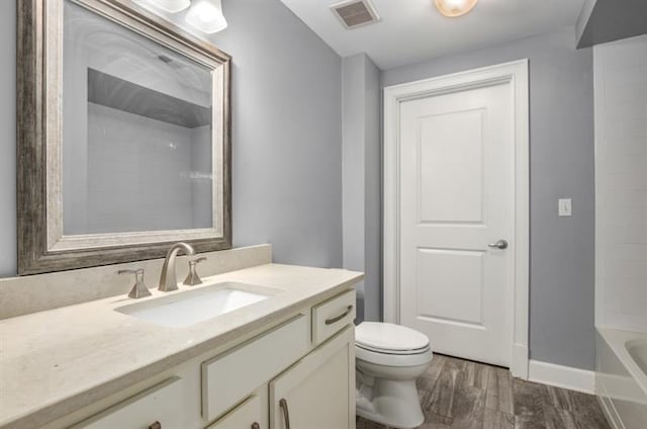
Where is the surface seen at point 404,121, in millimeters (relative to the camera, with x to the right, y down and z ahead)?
(638, -725, 2660)

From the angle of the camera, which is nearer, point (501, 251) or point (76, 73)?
point (76, 73)

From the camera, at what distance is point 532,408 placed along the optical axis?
185cm

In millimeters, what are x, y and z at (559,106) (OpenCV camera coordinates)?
(1460, -666, 2100)

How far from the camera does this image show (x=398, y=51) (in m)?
2.39

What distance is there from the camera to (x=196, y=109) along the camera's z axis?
4.55 feet

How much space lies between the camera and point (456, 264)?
2.47 meters

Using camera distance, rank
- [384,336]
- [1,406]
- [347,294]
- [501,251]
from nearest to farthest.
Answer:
[1,406] < [347,294] < [384,336] < [501,251]

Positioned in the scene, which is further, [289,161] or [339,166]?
[339,166]

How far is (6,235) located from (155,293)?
404 millimetres

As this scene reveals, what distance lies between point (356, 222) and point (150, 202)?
1.50 m

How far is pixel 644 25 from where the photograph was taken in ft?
5.94

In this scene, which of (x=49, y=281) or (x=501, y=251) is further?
(x=501, y=251)

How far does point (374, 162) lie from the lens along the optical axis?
2570 mm

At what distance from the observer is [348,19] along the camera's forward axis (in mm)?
2006

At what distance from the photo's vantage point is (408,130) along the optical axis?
2641mm

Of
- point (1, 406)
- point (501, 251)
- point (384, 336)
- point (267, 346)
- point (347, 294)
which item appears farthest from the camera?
point (501, 251)

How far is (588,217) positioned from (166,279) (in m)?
2.31

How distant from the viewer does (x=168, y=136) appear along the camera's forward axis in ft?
4.20

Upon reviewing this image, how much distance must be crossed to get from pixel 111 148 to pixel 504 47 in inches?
94.8

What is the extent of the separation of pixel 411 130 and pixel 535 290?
4.60 ft

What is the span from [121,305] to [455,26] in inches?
89.4

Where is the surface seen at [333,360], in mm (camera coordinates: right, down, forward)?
(34, 523, 1216)
